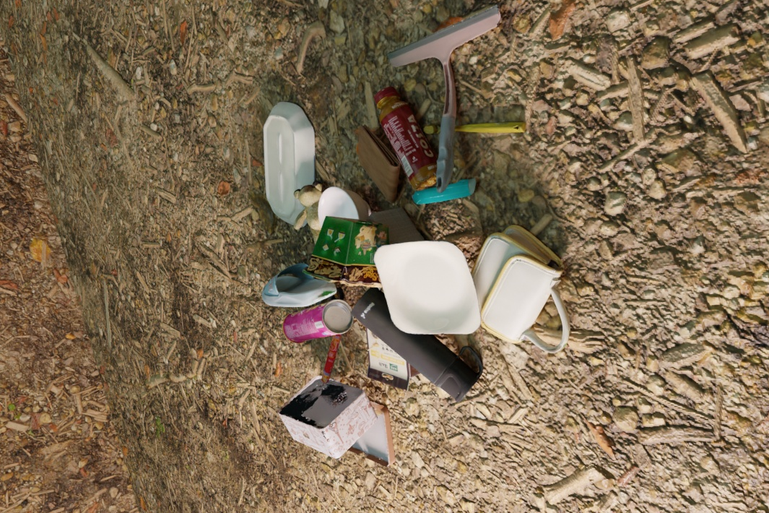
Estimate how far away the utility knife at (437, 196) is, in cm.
109.9
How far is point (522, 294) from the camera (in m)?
0.968
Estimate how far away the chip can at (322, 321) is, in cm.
138.8
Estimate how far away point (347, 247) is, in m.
1.056
